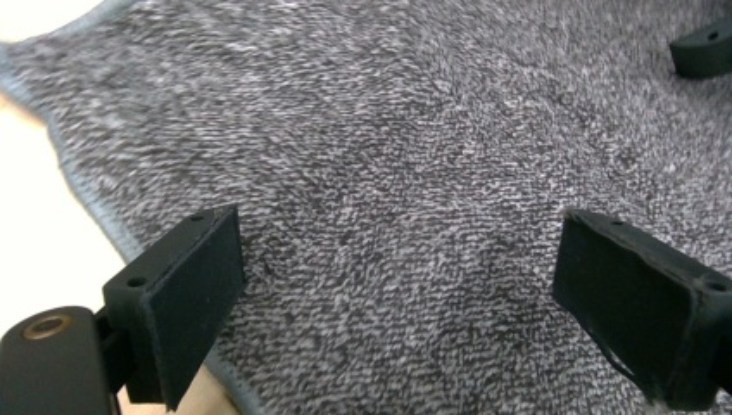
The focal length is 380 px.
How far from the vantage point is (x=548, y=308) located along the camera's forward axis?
0.103 m

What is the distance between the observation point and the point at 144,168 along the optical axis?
0.361 ft

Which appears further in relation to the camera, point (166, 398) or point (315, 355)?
point (315, 355)

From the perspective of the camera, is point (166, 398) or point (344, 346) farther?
point (344, 346)

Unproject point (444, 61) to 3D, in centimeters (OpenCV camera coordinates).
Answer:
(3.0, -5.5, 14.1)

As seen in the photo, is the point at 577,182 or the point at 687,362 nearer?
the point at 687,362

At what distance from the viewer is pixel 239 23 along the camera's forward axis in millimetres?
134

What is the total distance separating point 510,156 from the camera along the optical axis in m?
0.129

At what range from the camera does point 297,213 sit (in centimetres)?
11.1

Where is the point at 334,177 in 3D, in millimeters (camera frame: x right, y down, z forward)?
(-9, -9, 117)

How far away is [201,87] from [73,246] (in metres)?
0.060

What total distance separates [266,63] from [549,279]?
0.115 metres

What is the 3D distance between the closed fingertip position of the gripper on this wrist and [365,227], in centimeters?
1.0

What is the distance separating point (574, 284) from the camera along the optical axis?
0.085m

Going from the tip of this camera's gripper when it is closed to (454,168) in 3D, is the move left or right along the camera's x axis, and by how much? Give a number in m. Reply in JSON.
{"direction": "right", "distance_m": 0.020}

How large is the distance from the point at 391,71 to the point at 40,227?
0.117m

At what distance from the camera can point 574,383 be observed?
0.340 ft

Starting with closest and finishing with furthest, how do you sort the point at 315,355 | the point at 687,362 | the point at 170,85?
the point at 687,362 → the point at 315,355 → the point at 170,85

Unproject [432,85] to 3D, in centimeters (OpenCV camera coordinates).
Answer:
(2.5, -4.4, 13.6)

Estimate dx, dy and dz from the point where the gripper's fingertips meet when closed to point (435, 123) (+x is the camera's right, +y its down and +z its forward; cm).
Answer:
(1.4, -3.6, 1.8)

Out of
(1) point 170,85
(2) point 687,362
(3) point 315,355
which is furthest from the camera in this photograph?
(1) point 170,85

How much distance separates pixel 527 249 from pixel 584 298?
0.031 metres

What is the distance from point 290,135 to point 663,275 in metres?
0.101

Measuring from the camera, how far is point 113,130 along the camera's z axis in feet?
0.371

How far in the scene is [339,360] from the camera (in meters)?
0.098

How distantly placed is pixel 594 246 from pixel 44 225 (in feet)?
0.452

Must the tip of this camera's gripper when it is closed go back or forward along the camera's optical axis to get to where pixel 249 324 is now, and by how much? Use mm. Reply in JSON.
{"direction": "back", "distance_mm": 21}
